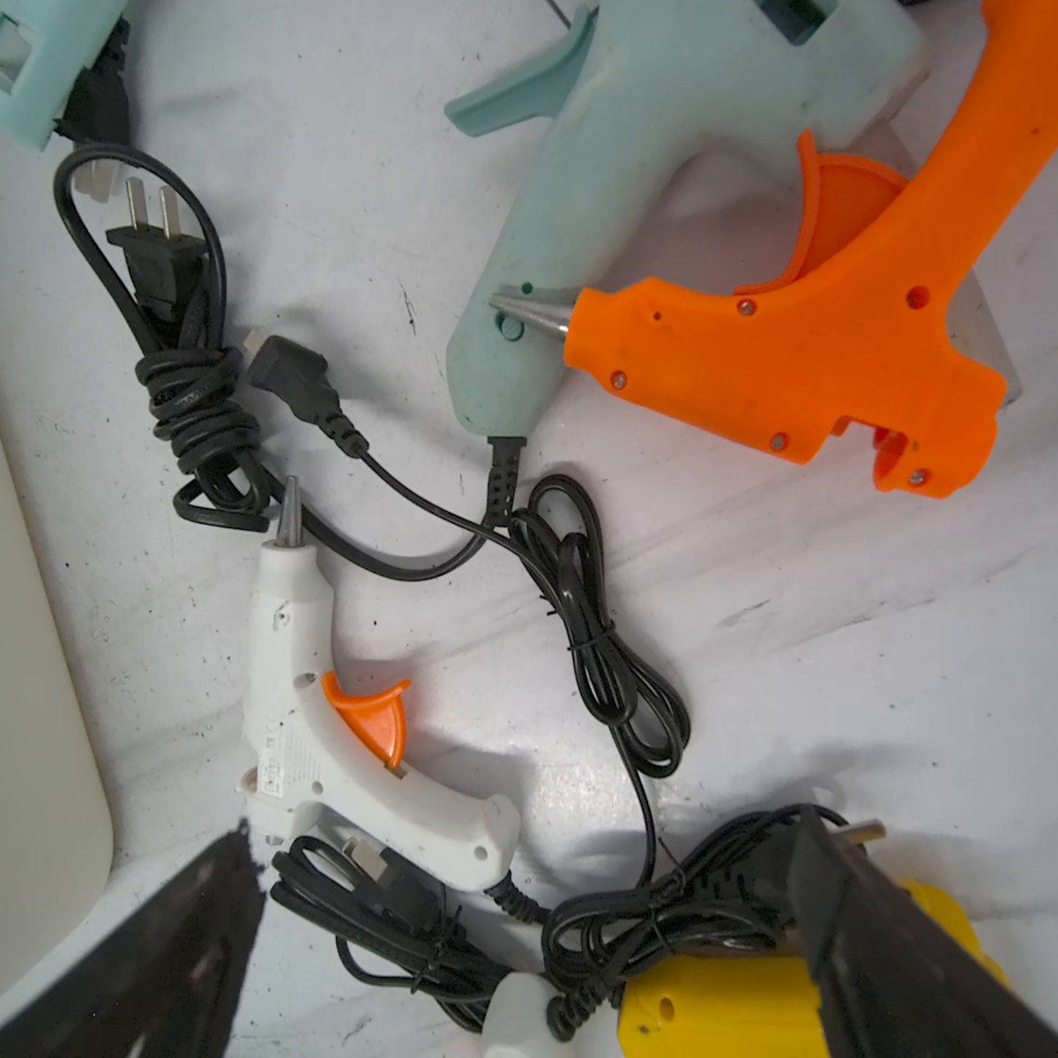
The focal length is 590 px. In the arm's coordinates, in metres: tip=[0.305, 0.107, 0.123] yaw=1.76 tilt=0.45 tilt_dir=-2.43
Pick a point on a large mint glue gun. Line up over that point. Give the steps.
Large mint glue gun: at (662, 82)
Going straight down, the gripper lands at: (607, 677)
Error right in the picture ≈ 0.015 m
Error up in the picture ≈ 0.152 m
Picture right, in the arm's axes = (cos(yaw), sin(yaw)) = (cos(1.76), sin(1.76)) = (-0.188, 0.982)
Picture up, in the arm's axes = (-sin(yaw), cos(yaw)) = (-0.982, -0.188)
Move = error right × picture right + error up × picture up = 0.015 × (-0.188, 0.982) + 0.152 × (-0.982, -0.188) = (-0.152, -0.014) m
Goal = tip + move = (0.305, 0.107) + (-0.152, -0.014) = (0.153, 0.093) m
Distance to move = √((-0.152)² + (-0.014)²) = 0.153 m
Already lined up (within 0.02 m)? 0.153 ≥ 0.02, so no
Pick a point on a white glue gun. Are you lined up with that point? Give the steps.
White glue gun: at (327, 740)
Going straight down, the gripper lands at: (607, 677)
Error right in the picture ≈ -0.098 m
Error up in the picture ≈ -0.026 m
Picture right, in the arm's axes = (cos(yaw), sin(yaw)) = (cos(1.76), sin(1.76)) = (-0.188, 0.982)
Picture up, in the arm's axes = (-sin(yaw), cos(yaw)) = (-0.982, -0.188)
Move = error right × picture right + error up × picture up = -0.098 × (-0.188, 0.982) + (-0.026) × (-0.982, -0.188) = (0.044, -0.091) m
Goal = tip + move = (0.305, 0.107) + (0.044, -0.091) = (0.349, 0.016) m
Distance to move = √(0.044² + (-0.091)²) = 0.101 m
Lined up (within 0.02 m)? 0.101 ≥ 0.02, so no
